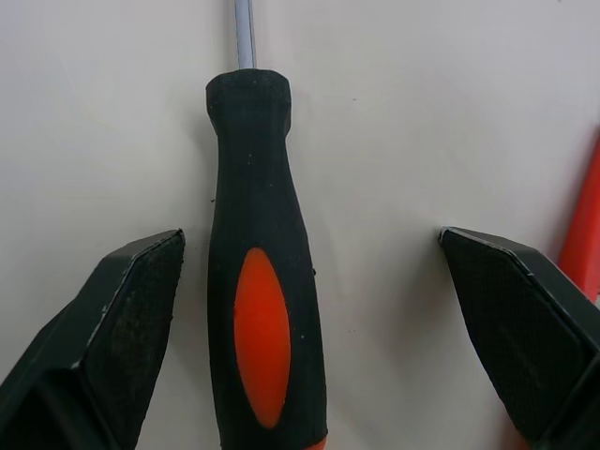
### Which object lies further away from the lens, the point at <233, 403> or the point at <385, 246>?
The point at <385, 246>.

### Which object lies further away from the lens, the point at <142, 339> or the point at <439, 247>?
The point at <439, 247>.

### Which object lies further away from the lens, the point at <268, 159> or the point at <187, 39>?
The point at <187, 39>.

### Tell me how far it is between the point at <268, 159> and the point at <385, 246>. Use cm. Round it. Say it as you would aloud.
Four centimetres.

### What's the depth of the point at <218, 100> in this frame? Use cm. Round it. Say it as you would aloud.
Nine centimetres.

